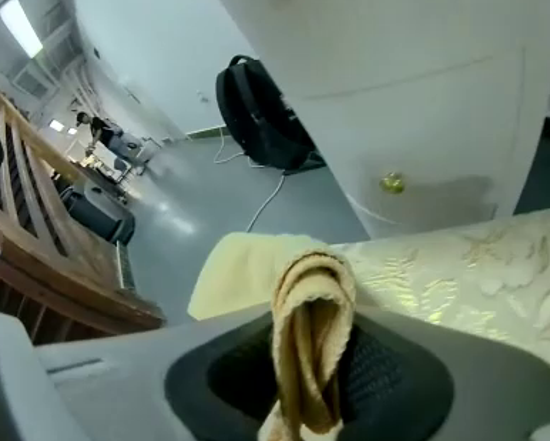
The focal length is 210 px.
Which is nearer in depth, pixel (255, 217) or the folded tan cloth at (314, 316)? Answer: The folded tan cloth at (314, 316).
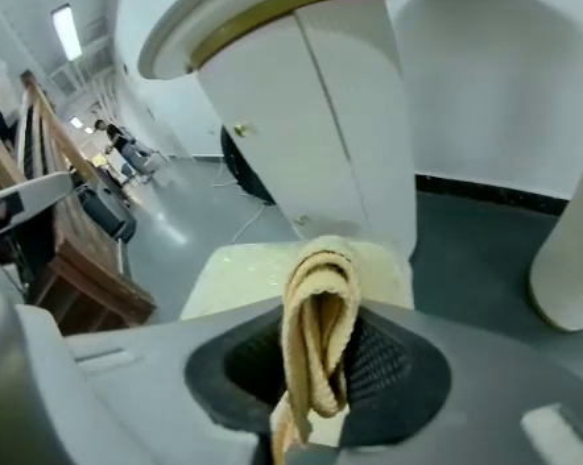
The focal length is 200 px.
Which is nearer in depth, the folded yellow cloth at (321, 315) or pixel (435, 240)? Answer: The folded yellow cloth at (321, 315).
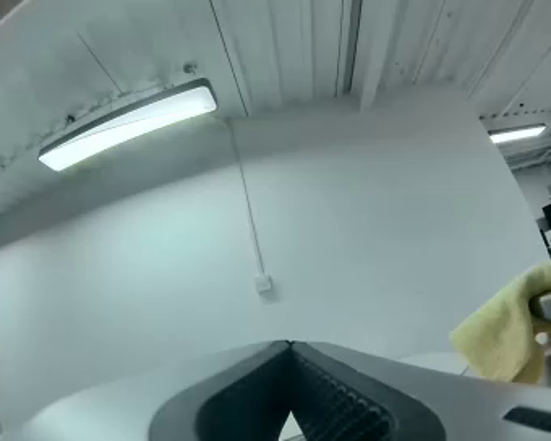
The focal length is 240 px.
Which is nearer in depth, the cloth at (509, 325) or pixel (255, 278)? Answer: The cloth at (509, 325).
